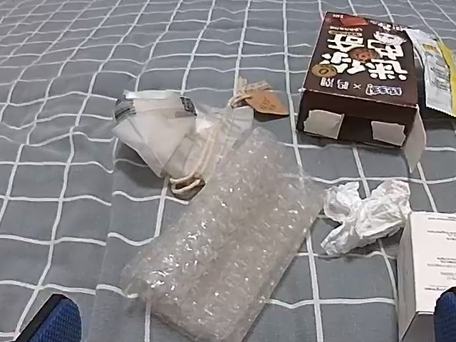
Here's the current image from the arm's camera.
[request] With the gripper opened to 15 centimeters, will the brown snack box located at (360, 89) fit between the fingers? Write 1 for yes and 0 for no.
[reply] 1
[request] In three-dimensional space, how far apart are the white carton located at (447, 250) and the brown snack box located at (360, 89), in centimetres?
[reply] 15.5 centimeters
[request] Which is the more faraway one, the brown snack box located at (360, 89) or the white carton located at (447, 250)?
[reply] The brown snack box lies farther out.
